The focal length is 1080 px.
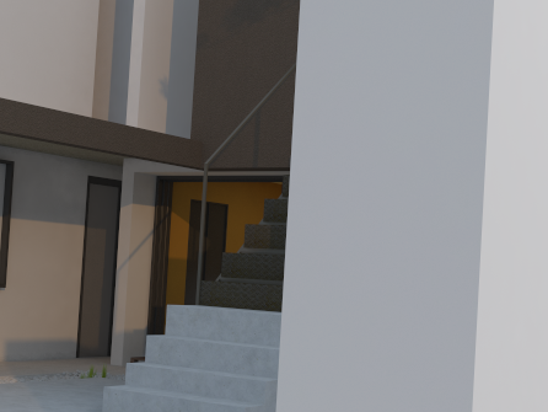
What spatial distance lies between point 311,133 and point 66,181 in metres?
9.57

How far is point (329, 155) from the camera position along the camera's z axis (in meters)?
2.47

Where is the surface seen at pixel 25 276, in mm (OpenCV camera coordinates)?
(-2593, 732, 11300)

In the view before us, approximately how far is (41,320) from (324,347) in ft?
31.0

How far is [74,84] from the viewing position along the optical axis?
1186cm

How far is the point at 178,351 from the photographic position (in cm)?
734

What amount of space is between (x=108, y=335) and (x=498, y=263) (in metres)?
10.5

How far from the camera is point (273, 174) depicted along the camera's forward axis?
1073 centimetres

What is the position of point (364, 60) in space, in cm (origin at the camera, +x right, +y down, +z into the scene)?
(20, -32, 244)

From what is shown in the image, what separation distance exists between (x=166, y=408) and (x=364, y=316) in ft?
15.3

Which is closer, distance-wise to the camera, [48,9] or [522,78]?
[522,78]

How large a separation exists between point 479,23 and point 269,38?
804 centimetres

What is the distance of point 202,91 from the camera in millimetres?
10630

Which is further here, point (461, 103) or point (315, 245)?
point (315, 245)

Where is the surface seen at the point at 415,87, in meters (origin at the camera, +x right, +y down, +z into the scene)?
(0.31, -0.26, 2.36)

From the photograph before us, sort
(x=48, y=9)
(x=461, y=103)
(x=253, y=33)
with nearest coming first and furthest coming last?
(x=461, y=103) → (x=253, y=33) → (x=48, y=9)

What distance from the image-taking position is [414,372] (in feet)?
7.56

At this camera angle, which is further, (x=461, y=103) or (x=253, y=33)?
(x=253, y=33)

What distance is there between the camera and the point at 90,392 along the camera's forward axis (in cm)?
830

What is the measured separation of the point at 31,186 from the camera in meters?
11.4

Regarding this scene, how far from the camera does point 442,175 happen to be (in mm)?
2307

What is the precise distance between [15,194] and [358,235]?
9220 millimetres

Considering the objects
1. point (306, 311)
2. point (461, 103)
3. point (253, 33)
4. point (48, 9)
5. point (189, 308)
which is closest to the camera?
point (461, 103)
